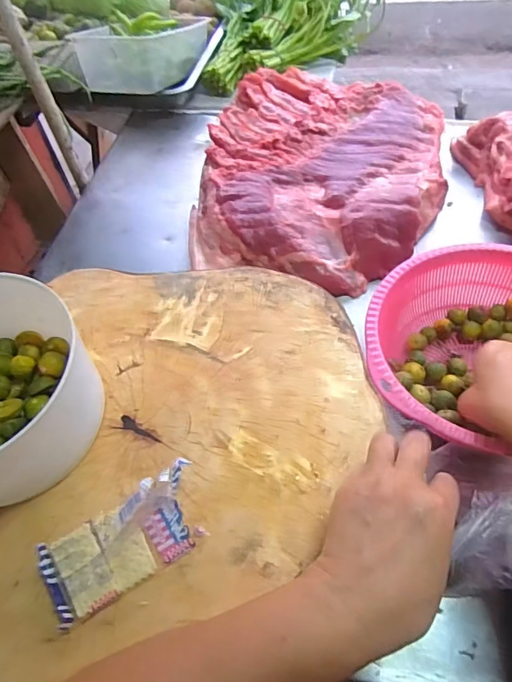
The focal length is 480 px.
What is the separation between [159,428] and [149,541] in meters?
0.09

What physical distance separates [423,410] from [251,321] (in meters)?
0.18

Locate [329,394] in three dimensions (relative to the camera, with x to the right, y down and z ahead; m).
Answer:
(0.065, 0.048, 0.426)

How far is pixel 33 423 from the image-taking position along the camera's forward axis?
319 millimetres

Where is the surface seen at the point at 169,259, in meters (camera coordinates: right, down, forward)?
(-0.117, -0.111, 0.651)

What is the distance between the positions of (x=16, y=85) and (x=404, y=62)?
2.38 metres

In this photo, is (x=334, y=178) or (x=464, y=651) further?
(x=334, y=178)

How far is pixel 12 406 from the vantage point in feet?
1.33

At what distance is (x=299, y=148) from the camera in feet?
2.21

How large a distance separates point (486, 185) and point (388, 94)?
19.6 cm

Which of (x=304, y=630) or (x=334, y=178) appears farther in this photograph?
(x=334, y=178)

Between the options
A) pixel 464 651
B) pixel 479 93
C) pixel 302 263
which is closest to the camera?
pixel 464 651

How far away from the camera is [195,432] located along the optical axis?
412 millimetres

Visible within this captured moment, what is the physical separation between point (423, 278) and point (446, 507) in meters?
0.30

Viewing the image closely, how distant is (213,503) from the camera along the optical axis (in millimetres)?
377

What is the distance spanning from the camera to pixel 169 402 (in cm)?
42.9

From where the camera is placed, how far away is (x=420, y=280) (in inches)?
21.14

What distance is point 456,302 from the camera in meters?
0.55

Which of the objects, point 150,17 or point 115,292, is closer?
point 115,292

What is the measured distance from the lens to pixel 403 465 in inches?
12.83

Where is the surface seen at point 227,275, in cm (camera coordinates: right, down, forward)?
(-3.0, -6.9, 50.9)

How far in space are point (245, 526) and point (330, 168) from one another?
1.587 feet

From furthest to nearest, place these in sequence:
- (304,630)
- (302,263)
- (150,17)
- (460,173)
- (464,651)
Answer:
1. (150,17)
2. (460,173)
3. (302,263)
4. (464,651)
5. (304,630)
